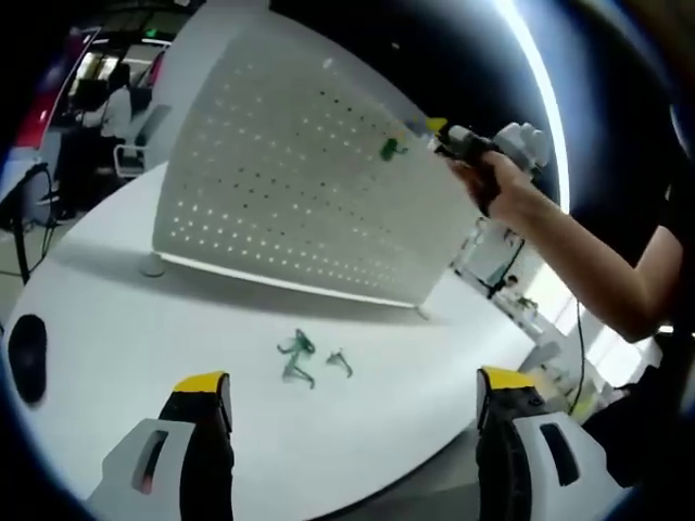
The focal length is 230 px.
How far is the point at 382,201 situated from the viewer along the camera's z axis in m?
0.43

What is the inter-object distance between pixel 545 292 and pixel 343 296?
16.543 ft

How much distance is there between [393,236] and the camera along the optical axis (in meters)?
0.49

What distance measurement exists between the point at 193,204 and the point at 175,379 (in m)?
0.24

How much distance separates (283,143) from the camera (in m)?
0.29

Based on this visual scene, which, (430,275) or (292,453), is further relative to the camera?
(430,275)

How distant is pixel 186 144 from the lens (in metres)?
0.23

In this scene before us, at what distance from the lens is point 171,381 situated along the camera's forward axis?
0.16 meters

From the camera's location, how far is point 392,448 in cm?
21.9

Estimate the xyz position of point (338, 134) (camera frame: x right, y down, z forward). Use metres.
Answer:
(-0.021, -0.206, 0.319)

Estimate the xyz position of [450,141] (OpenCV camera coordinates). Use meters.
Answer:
(0.151, -0.190, 0.293)

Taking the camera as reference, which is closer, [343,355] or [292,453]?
[292,453]

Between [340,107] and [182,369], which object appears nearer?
[182,369]

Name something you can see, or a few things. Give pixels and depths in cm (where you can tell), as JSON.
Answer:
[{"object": "round white table", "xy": [118, 316]}, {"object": "white perforated mounting plate", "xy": [270, 195], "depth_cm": 33.0}, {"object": "black mouse", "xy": [24, 358]}]

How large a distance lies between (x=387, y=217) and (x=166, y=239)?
0.41 metres

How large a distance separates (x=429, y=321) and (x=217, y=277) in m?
0.57

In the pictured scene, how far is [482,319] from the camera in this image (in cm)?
104.0

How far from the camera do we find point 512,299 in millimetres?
2950
